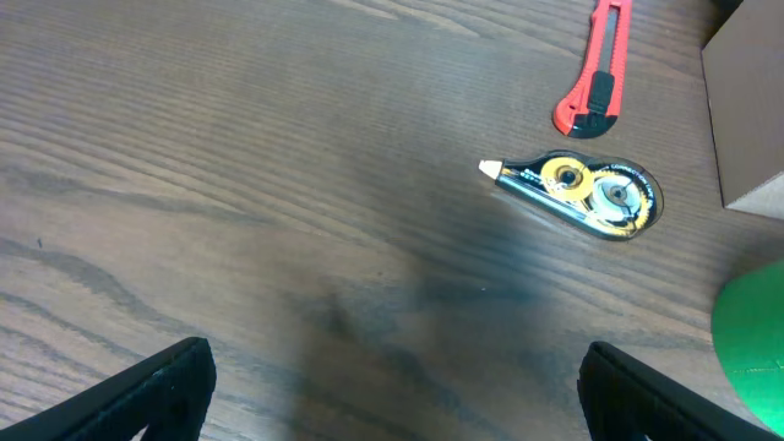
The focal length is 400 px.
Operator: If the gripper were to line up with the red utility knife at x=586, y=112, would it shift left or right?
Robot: Right.
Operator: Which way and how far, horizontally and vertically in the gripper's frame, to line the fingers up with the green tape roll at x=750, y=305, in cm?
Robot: 17 centimeters right, 5 centimeters down.
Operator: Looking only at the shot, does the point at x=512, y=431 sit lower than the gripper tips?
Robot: Yes.
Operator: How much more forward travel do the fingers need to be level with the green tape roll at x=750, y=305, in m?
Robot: 0.08 meters.
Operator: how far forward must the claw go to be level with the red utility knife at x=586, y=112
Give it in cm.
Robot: 21 centimeters.
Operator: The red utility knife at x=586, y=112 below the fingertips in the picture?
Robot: No.
